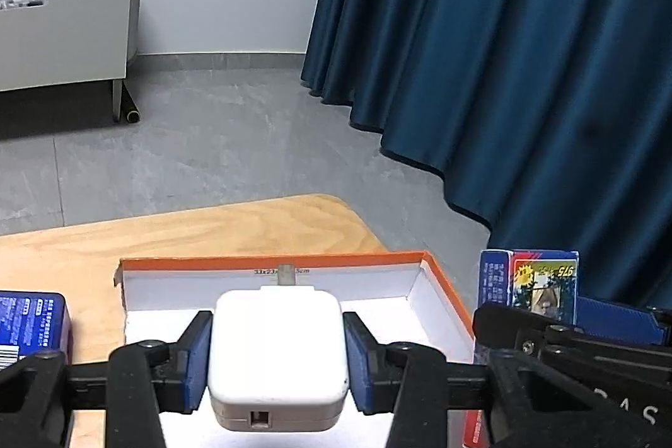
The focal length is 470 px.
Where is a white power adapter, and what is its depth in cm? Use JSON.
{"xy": [278, 343], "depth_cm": 12.8}
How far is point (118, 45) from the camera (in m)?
1.046
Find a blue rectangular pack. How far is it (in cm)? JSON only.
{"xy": [19, 324], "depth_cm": 24.7}
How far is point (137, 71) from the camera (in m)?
1.578
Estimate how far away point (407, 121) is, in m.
1.321
